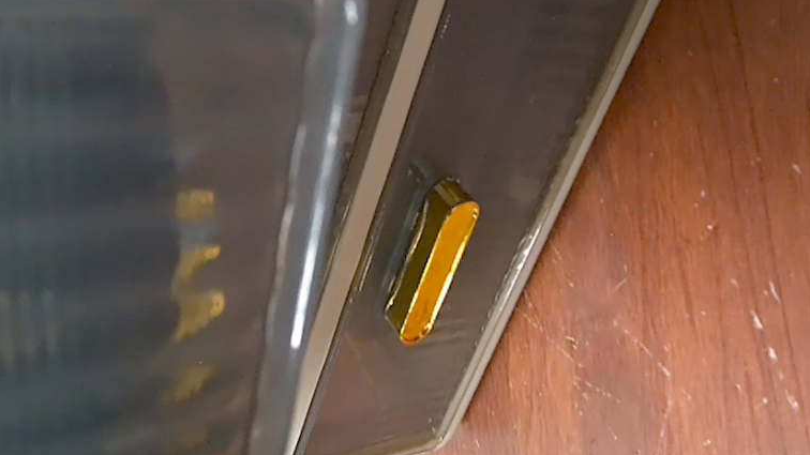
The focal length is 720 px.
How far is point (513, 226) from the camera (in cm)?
22.1
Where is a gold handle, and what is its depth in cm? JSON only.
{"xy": [450, 214], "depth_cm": 19.1}
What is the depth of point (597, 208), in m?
0.222
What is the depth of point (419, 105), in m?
0.175
